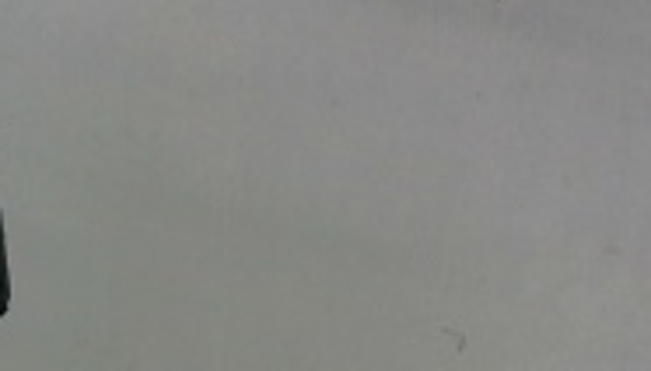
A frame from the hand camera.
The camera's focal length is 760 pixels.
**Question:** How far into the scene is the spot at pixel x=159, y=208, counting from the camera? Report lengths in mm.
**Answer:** Approx. 244 millimetres.

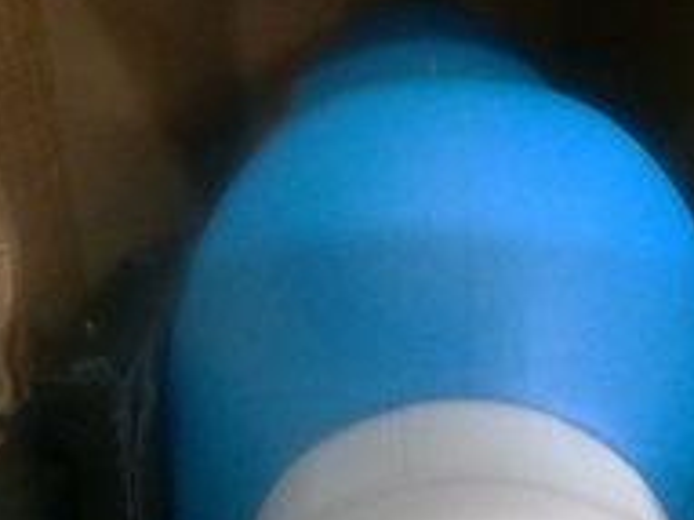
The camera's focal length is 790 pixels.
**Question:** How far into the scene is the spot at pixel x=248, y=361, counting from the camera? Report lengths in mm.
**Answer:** Approx. 73 millimetres.

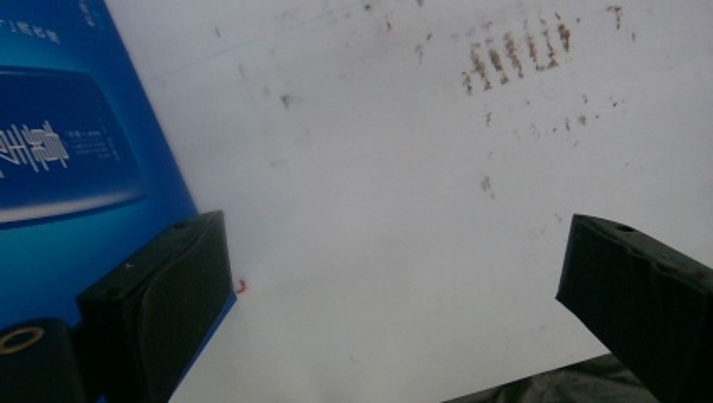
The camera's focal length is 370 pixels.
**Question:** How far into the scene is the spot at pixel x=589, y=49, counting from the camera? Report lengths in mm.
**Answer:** Approx. 230 millimetres.

